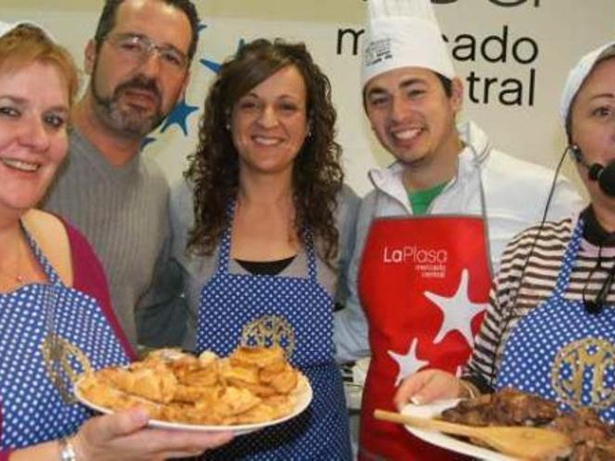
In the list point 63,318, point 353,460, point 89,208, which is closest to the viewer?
point 63,318

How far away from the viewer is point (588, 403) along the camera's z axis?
1.40 m

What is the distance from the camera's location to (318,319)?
2058mm

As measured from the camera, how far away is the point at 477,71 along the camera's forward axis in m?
2.86

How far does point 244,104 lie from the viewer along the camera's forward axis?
2.11 meters

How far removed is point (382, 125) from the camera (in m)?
2.06

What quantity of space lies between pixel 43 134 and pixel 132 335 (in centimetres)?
79

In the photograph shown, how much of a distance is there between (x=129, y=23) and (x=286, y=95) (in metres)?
0.45

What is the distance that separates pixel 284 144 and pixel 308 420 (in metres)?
0.74

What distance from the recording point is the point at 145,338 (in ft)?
7.77

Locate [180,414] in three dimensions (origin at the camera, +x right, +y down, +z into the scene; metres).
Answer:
(-0.19, 0.27, 1.15)

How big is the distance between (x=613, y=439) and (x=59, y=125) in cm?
109

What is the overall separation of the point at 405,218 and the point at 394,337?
0.32 metres

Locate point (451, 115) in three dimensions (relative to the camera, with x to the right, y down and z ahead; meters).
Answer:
(0.40, -0.32, 2.12)

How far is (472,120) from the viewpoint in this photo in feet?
9.45

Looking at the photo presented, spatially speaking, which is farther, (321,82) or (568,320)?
(321,82)

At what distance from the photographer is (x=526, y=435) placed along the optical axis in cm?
122

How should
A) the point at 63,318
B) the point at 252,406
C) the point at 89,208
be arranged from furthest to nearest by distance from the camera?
the point at 89,208 → the point at 63,318 → the point at 252,406

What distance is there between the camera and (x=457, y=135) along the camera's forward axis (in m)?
2.14

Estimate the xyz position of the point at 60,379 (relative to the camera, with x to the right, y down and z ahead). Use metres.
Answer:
(-0.43, 0.26, 1.35)

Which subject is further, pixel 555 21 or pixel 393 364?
pixel 555 21

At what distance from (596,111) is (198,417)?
94 cm
